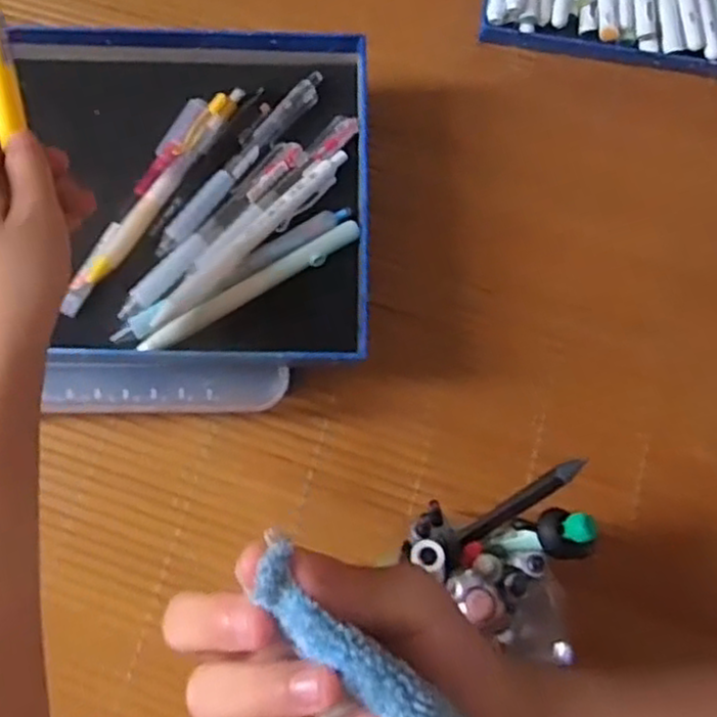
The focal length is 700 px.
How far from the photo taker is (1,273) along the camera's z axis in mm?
243

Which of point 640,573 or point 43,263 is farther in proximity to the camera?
point 640,573

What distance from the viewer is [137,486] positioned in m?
0.42

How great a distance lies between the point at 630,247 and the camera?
1.487ft

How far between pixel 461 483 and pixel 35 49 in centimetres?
35.5

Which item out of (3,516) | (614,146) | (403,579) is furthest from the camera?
(614,146)

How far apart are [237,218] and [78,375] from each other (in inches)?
4.60

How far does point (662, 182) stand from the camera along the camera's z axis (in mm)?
456

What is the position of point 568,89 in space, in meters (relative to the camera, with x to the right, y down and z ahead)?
(0.142, -0.184, 0.460)

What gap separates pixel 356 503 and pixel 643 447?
6.66 inches

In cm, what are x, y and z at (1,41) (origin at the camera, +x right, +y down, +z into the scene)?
(-14.8, -13.1, 26.3)

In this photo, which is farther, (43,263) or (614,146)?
(614,146)

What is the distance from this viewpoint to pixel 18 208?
248 mm

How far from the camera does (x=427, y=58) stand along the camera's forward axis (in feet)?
1.53

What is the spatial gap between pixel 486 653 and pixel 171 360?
0.668 feet

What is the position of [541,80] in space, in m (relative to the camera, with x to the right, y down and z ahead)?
(0.125, -0.191, 0.462)

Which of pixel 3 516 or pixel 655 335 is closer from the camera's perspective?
pixel 3 516

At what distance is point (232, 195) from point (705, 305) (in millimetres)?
297

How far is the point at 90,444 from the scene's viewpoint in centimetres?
41.7

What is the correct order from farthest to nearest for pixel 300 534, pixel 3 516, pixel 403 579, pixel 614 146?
pixel 614 146
pixel 300 534
pixel 3 516
pixel 403 579

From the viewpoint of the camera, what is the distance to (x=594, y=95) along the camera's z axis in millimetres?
458

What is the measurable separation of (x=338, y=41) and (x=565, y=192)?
0.18 m

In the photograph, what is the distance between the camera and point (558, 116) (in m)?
0.46
